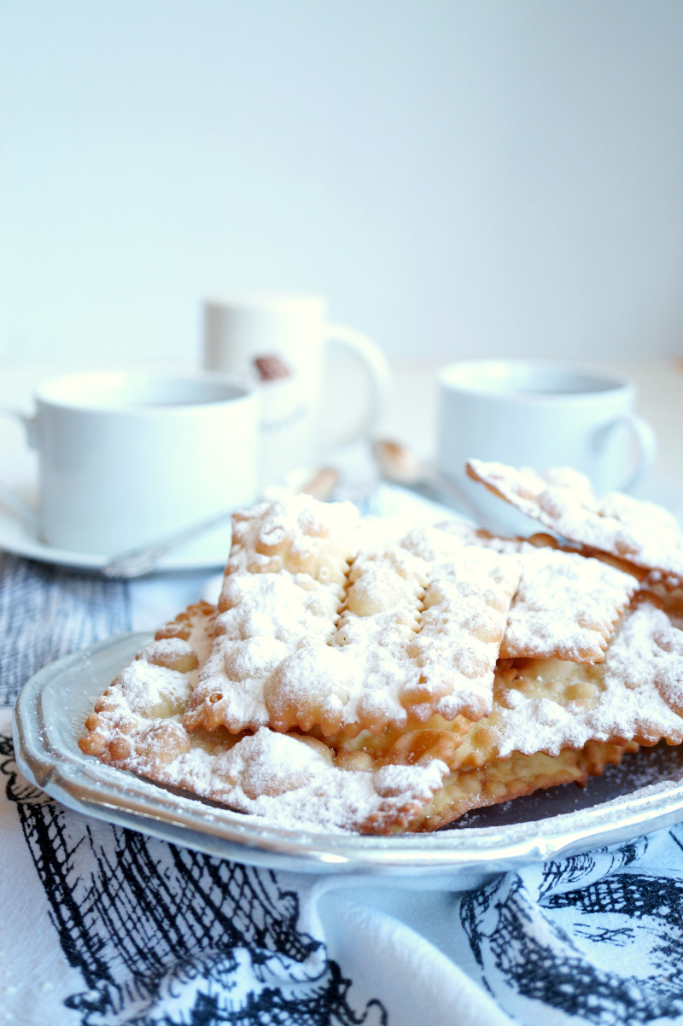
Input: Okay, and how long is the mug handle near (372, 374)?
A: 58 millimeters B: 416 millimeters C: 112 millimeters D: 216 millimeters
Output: A
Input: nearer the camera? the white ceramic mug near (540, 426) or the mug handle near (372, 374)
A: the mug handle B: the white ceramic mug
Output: B
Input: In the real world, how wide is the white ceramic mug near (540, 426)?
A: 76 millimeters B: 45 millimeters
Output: A
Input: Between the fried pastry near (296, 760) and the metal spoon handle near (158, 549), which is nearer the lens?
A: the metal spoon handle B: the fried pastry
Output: B
